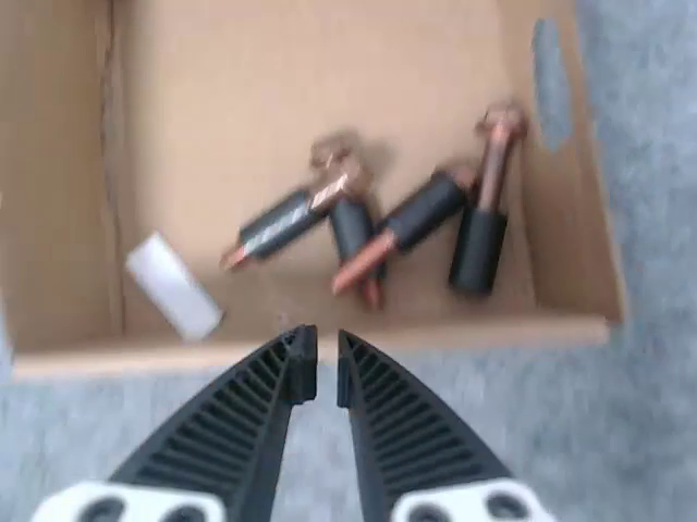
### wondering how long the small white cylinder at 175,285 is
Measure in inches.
2.1 inches

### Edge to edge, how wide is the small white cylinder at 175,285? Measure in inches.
0.9 inches

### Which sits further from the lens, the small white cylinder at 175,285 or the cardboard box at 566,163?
the small white cylinder

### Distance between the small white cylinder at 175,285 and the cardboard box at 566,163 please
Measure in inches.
6.6 inches

